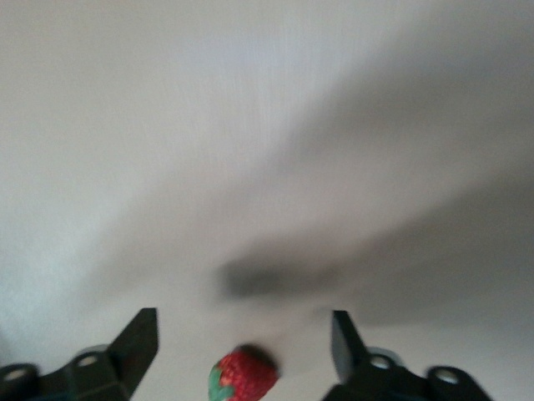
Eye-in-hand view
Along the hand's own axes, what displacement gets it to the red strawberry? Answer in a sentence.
The red strawberry is 0.3 centimeters left, 4.2 centimeters down and 1.5 centimeters forward.

